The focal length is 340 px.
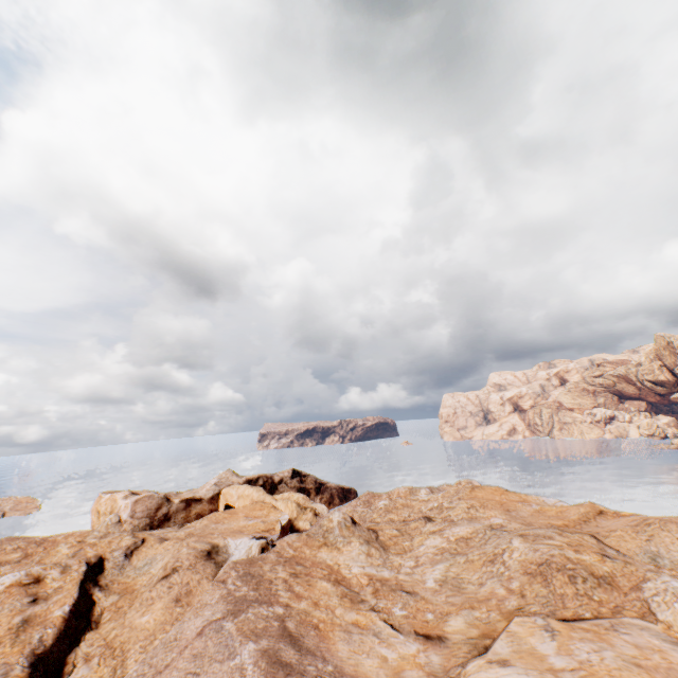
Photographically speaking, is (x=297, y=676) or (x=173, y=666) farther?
(x=173, y=666)

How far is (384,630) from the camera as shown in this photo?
18.2m

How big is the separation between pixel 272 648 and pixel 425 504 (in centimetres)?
2930

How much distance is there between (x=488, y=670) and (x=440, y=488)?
49.7m

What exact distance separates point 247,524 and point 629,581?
39.3 meters

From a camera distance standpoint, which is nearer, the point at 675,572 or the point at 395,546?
the point at 675,572

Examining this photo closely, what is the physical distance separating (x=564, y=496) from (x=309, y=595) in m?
76.4

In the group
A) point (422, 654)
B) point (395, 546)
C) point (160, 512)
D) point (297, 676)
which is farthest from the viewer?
point (160, 512)

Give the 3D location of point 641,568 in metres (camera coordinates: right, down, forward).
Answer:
(17.29, 13.11, 19.38)

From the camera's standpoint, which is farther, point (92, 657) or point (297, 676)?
point (92, 657)

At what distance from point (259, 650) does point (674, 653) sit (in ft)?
57.9

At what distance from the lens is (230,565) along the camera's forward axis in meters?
24.3

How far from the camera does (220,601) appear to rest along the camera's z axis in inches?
796

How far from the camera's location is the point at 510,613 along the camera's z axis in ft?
61.2

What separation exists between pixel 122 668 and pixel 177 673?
6.76 metres

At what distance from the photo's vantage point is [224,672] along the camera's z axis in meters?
15.1

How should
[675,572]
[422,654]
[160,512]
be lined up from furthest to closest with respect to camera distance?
[160,512], [675,572], [422,654]

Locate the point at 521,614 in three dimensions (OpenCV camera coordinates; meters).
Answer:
(9.96, 15.03, 18.47)

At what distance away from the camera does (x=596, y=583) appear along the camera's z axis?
18750 millimetres

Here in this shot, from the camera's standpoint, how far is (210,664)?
15766 mm

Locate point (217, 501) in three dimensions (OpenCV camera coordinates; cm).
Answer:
(-2190, 2937, 6122)

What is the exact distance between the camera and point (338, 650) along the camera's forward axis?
1634 cm

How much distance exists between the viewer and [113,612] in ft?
81.9
